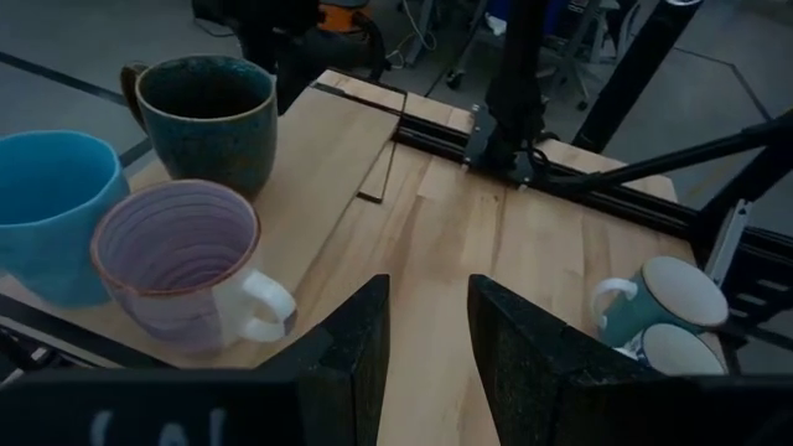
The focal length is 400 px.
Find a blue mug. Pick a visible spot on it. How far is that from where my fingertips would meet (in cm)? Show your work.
Where the fingertips would meet: pixel (436, 296), depth ≈ 11.0 cm
Blue mug: pixel (65, 185), depth ≈ 27.6 cm
Ahead = object depth − fingertip depth = 27.6 − 11.0 = 16.6 cm
Right of the fingertips ≈ -24.2 cm
Down from the fingertips ≈ -4.8 cm
Total distance = √(ahead² + right² + down²) = √(16.6² + (-24.2)² + (-4.8)²) = 29.7 cm
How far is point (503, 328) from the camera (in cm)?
8.0
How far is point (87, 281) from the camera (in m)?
0.262
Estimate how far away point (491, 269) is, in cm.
57.4
